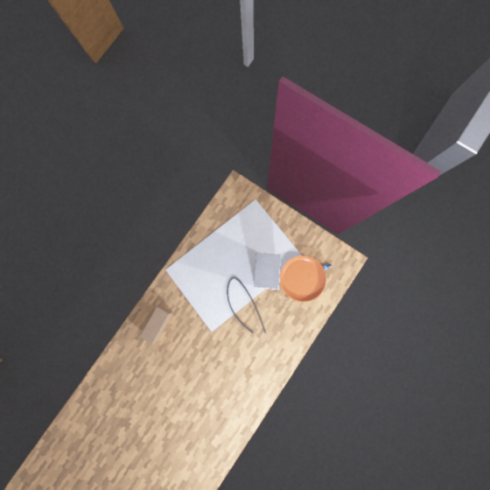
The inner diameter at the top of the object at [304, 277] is 143 millimeters.
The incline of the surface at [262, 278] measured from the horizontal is 0°.
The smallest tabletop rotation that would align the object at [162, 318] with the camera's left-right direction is 61°.
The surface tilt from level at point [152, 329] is 0°.
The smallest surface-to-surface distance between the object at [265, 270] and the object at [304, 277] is 15 millimeters.
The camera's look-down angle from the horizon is 82°.
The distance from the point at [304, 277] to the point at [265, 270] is 237 millimeters.
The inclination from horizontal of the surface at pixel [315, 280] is 0°.
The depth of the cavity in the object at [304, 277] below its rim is 14 millimeters.
